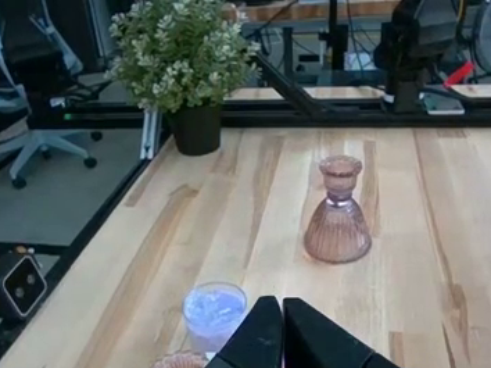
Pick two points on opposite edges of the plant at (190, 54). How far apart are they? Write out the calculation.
Physical size ≈ 16.5 cm
Endpoints: (121, 54), (253, 54)
Size in pixels = 253 - 121 = 132 px
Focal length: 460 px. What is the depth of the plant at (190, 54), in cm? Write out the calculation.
Distance = focal length * physical size / size in pixels = 460 * 16.5 / 132 = 57.5 cm
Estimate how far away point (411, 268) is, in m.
0.430
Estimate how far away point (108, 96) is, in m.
0.793
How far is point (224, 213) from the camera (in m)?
0.536
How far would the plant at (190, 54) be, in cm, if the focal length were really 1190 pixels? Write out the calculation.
Distance = focal length * physical size / size in pixels = 1190 * 16.5 / 132 = 148.8 cm
